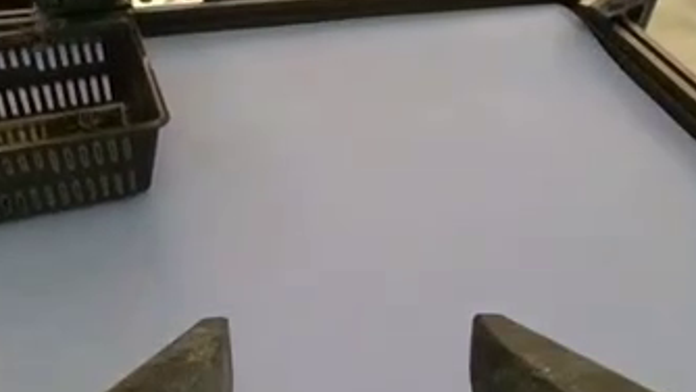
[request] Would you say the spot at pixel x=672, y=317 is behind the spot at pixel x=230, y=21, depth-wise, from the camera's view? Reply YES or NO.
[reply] NO
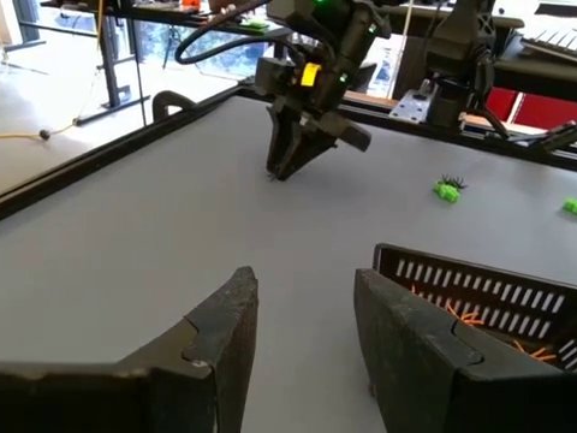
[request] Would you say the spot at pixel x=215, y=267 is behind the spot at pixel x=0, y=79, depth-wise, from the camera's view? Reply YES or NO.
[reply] NO
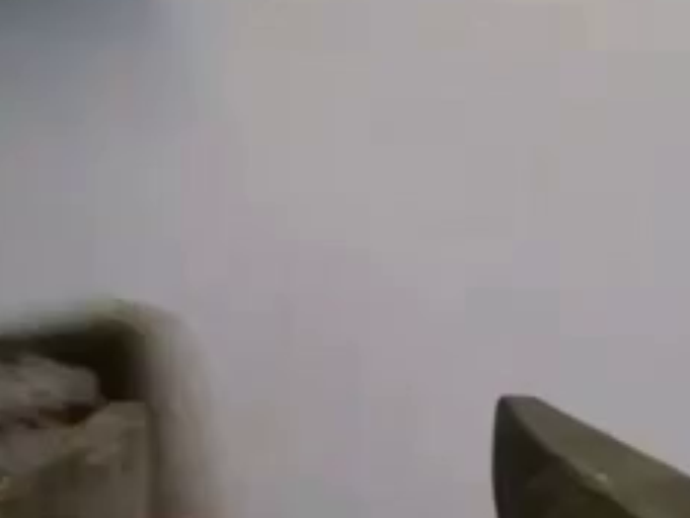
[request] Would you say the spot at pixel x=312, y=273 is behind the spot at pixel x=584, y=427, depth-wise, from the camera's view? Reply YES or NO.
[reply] YES
